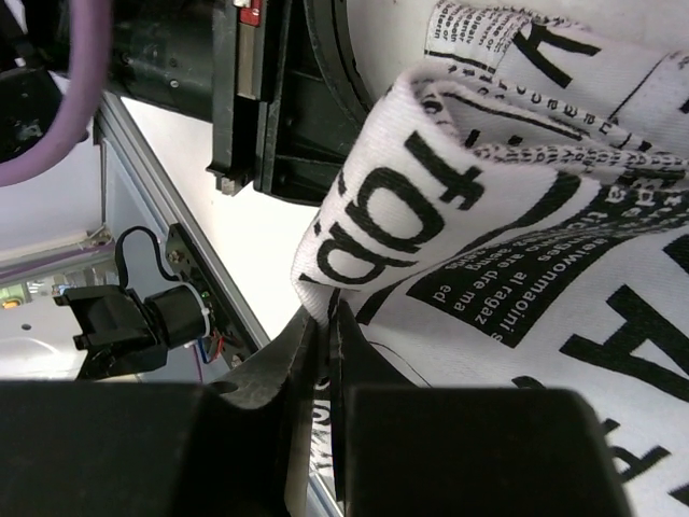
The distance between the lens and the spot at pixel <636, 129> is 14 cm.
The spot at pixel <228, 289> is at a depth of 44 cm.
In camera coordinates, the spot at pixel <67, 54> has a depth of 20 cm.
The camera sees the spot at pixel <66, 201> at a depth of 65 cm.
